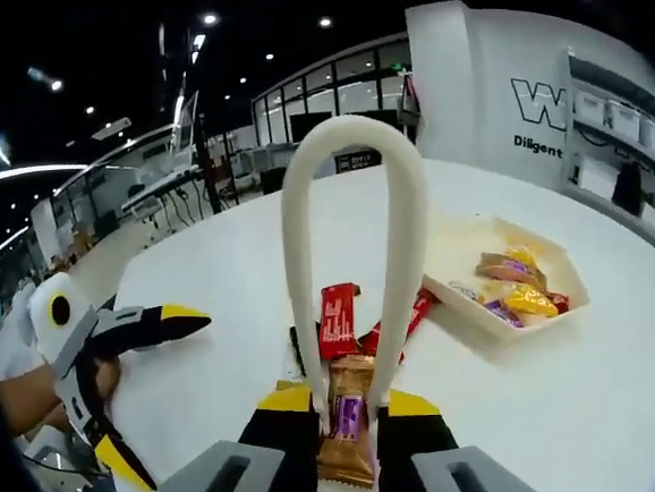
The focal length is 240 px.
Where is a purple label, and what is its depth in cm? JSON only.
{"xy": [349, 406], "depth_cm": 11.0}
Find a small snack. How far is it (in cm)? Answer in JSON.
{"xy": [337, 340], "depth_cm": 16.8}
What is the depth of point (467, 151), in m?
1.893
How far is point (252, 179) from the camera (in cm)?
370.5
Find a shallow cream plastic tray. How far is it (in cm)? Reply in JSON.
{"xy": [458, 240], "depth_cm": 29.2}
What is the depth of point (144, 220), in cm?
256.2
